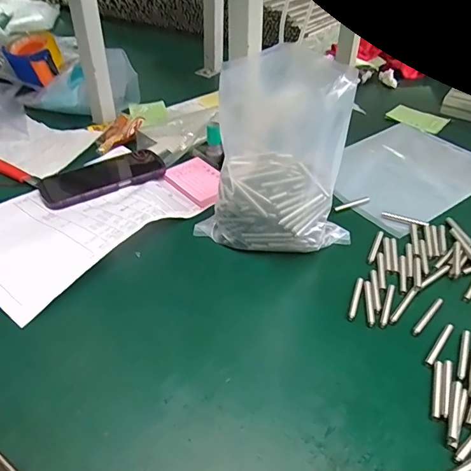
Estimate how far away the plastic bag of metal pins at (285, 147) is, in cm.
47.8
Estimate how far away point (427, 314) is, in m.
0.45
